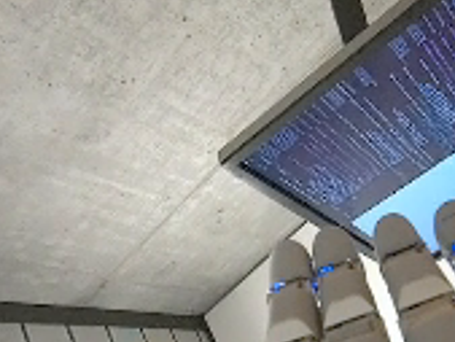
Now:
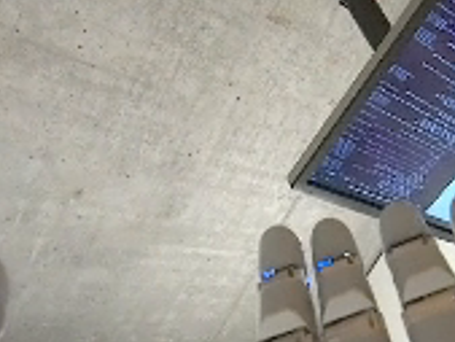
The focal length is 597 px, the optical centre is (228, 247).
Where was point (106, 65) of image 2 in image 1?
out of view
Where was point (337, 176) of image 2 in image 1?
[273, 166]
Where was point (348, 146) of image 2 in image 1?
[291, 138]
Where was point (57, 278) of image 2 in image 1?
out of view
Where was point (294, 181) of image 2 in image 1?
[227, 157]
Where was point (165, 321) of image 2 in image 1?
[62, 246]
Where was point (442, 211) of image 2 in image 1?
[368, 225]
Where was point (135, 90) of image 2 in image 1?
out of view
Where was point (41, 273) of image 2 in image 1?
out of view
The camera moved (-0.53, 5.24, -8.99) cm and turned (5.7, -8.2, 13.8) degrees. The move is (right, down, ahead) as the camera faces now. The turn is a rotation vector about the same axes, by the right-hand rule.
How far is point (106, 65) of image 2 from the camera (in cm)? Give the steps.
In image 1: out of view, so can't triangulate
Estimated depth ≈ 140.8 cm
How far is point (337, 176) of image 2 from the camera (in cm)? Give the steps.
In image 1: (273, 166)
Lens distortion: small, but non-square pixels can throw off triangulation
Estimated depth ≈ 91.3 cm
